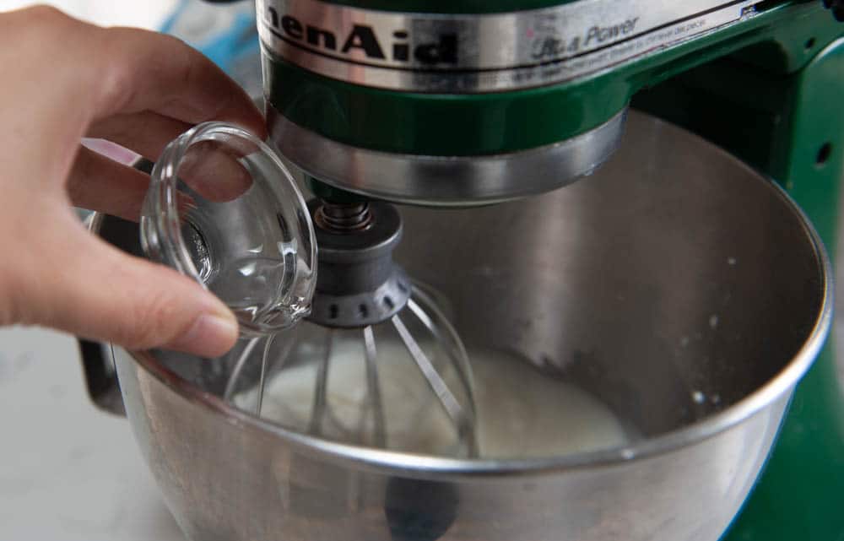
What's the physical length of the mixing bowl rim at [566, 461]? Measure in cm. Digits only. 21.5
